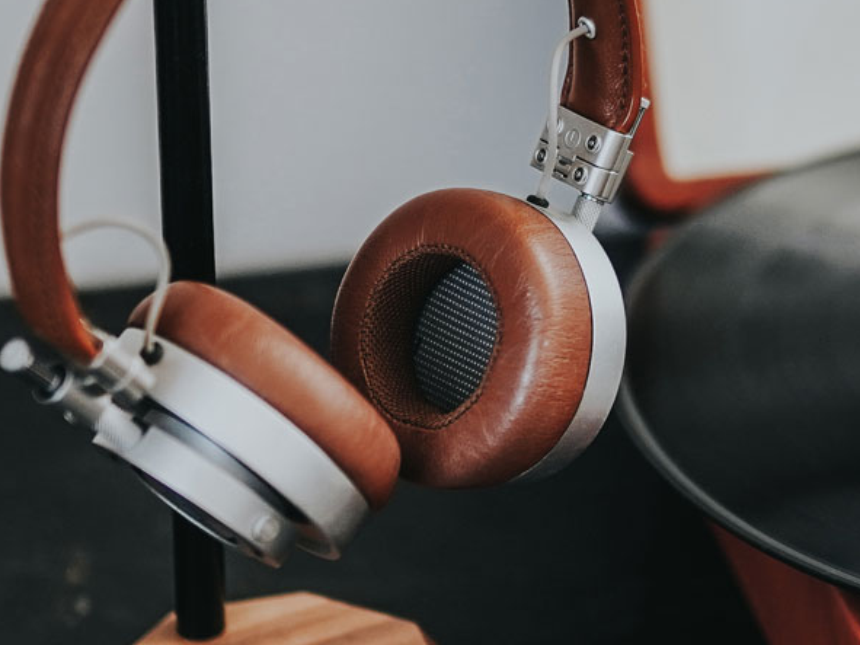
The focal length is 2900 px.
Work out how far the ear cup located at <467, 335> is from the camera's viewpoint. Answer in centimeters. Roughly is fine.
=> 70 cm.
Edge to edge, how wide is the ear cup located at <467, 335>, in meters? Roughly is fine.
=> 0.07 m.
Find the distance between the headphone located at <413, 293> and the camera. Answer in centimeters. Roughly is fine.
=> 71 cm.
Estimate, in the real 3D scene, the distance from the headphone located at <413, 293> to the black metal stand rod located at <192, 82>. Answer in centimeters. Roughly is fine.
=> 8 cm.
